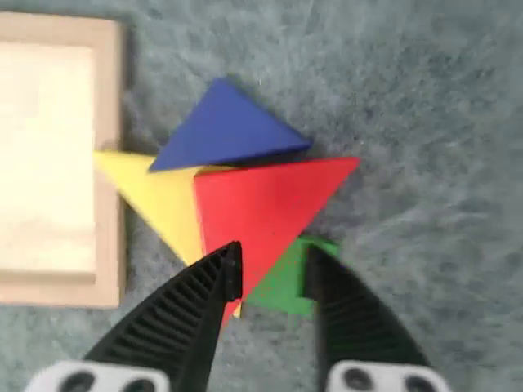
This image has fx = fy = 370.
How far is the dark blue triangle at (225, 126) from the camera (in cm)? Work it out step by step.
True span ≈ 3.5 cm
Edges: (218, 79), (231, 161)
Apparent span = √((231 - 218)² + (161 - 79)²) = 83 px
Depth = focal length · true span / apparent span = 370 · 3.5 / 83 = 15.6 cm
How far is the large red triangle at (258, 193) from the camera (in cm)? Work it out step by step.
True span ≈ 3.9 cm
Edges: (231, 170), (301, 230)
Apparent span = √((301 - 231)² + (230 - 170)²) = 92 px
Depth = focal length · true span / apparent span = 370 · 3.9 / 92 = 15.7 cm
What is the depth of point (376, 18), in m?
0.156
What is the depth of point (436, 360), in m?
0.187
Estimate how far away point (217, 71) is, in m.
0.160
